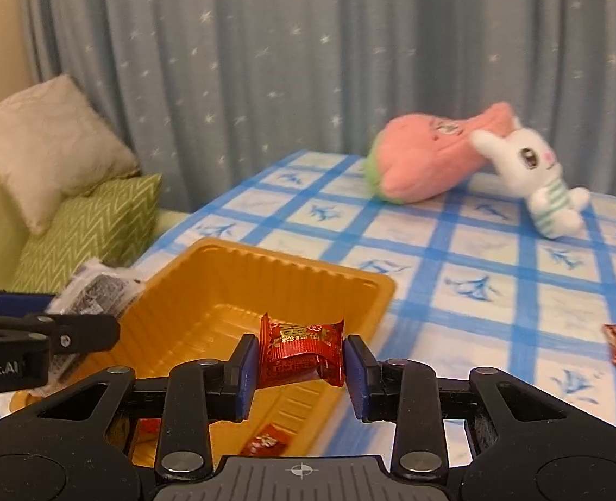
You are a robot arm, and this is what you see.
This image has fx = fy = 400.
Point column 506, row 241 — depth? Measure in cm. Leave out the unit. 50.7
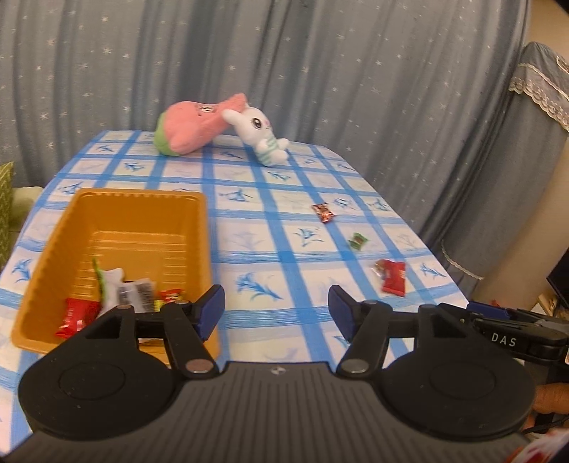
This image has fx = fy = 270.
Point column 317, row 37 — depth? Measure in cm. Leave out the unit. 67.4
